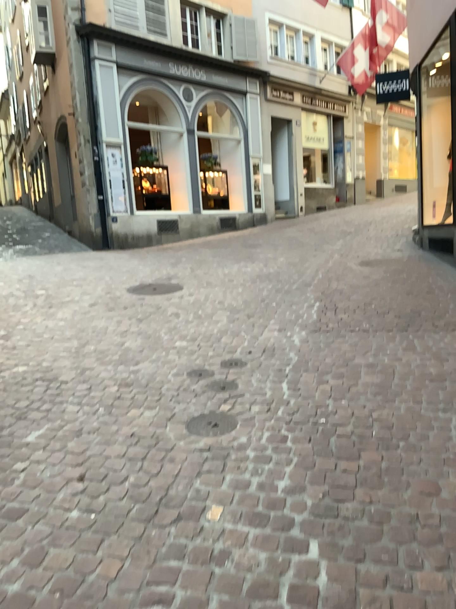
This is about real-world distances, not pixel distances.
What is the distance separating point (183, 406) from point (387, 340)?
1.79 metres

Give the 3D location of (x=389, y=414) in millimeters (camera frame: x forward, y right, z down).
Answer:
(2748, 880, 628)

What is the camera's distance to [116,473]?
7.73ft

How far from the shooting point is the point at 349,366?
11.4 ft

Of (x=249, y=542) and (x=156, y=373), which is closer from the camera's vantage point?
(x=249, y=542)

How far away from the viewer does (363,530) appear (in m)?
1.88

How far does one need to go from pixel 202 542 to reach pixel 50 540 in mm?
585

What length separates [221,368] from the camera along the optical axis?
3.63 meters

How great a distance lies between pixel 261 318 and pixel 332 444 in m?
2.43

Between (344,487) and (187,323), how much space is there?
2.85 meters

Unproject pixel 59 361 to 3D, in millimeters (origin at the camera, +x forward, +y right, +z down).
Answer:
(3867, -1278, 485)

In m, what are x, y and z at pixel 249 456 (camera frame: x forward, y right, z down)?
(2.43, 0.11, 0.76)

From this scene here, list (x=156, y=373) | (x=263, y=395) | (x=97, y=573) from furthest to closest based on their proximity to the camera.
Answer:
(x=156, y=373), (x=263, y=395), (x=97, y=573)

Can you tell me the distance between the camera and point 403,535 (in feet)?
6.04

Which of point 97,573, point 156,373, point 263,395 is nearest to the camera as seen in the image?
point 97,573

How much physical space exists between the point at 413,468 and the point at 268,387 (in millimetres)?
1169

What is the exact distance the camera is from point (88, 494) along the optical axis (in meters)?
2.20

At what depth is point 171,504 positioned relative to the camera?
2.10 metres

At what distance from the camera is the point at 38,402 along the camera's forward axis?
317 cm

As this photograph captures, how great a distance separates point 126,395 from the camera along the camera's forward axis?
3.24m

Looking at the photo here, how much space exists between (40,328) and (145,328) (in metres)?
1.00
